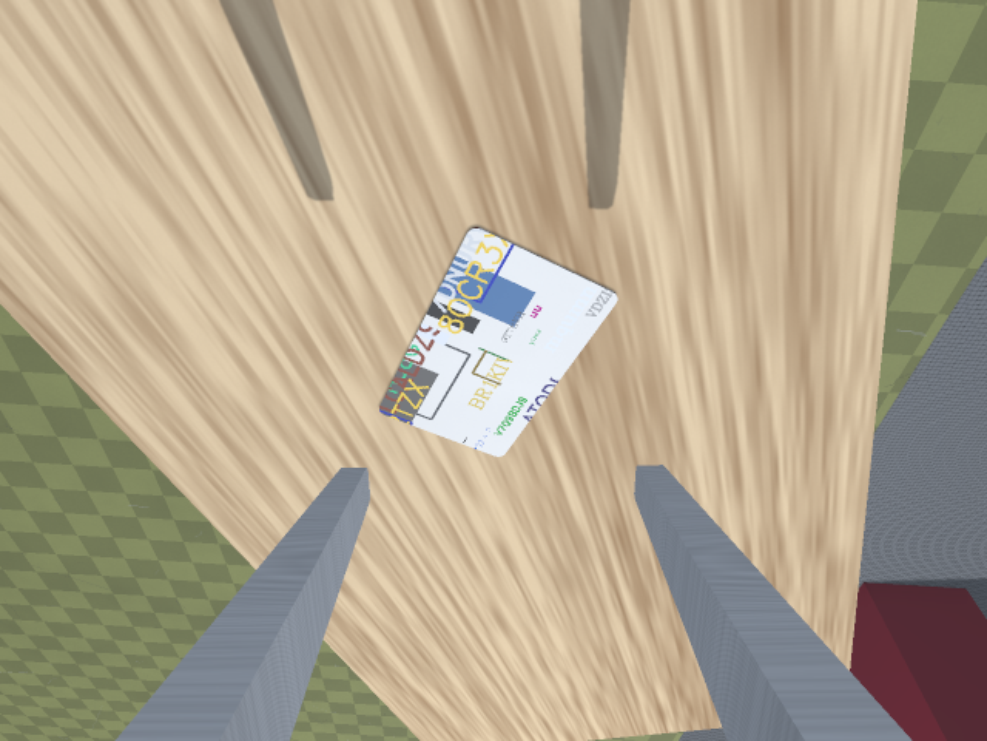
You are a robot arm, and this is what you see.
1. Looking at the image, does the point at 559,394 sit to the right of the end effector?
Yes.
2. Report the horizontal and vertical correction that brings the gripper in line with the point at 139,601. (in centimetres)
Left 19.4 centimeters; down 13.8 centimeters.
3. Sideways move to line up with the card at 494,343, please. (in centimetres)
Left 0.2 centimeters.
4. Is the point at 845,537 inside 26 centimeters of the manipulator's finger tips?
Yes.
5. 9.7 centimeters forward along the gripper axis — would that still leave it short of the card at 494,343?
No.
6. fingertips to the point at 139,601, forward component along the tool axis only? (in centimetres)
11.9 centimeters.
